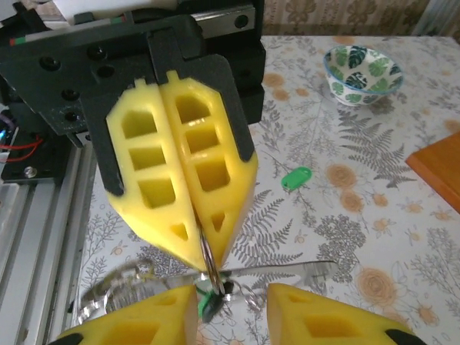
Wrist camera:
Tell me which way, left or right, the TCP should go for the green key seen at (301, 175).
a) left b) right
b
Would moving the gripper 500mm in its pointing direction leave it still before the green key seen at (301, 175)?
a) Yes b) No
b
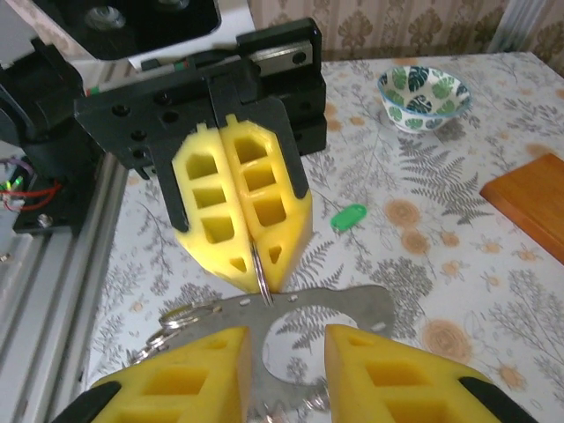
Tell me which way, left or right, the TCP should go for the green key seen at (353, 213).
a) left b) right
b
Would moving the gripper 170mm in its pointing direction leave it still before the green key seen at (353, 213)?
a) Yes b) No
a
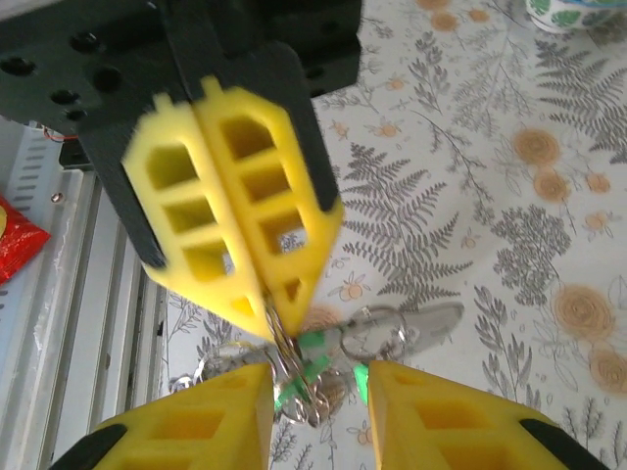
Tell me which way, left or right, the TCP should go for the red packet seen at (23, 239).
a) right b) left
b
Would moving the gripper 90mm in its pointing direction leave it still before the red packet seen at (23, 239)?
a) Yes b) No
a
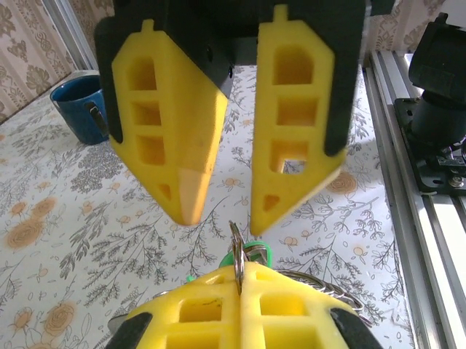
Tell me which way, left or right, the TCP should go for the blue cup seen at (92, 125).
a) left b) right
a
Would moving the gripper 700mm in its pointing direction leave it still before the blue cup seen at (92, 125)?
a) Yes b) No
b
